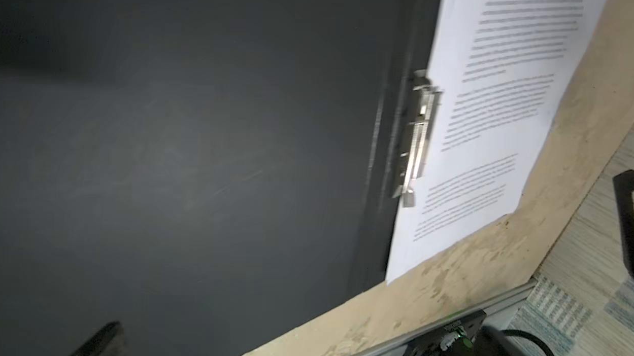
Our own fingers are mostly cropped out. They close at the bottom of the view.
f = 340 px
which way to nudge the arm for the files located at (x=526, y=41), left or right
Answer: Horizontally, the files located at (x=526, y=41) is offset from the gripper to the right.
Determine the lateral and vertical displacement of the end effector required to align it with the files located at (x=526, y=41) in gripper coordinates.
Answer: Aligning the claw with the files located at (x=526, y=41) in the gripper's frame takes 17.7 cm to the right and 4.0 cm up.
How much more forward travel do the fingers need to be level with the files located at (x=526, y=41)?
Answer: Along the gripper's pointing direction, the files located at (x=526, y=41) lies ahead of the fingertips by 22.2 cm.
